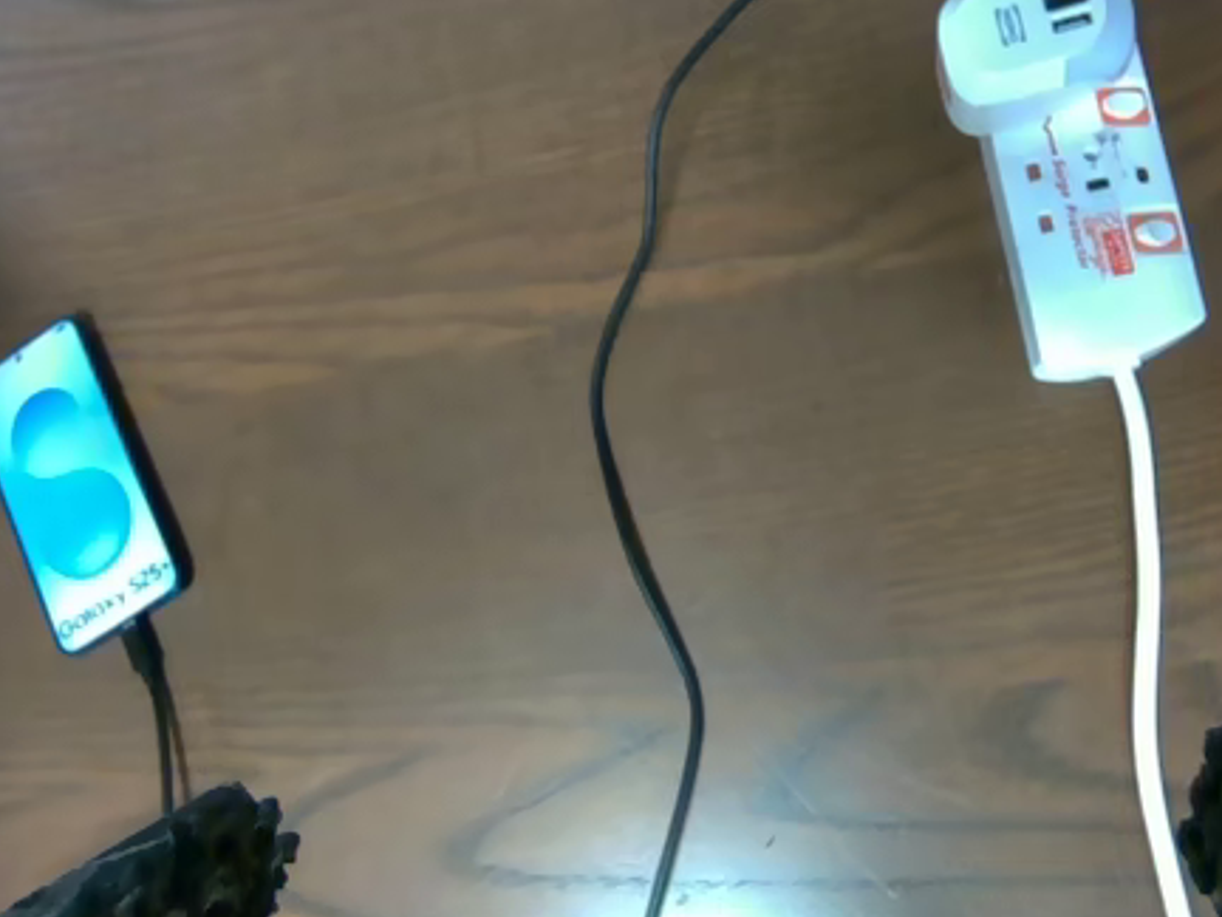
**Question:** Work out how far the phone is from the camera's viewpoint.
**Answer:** 43.4 cm

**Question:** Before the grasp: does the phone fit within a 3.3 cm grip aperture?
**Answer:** No

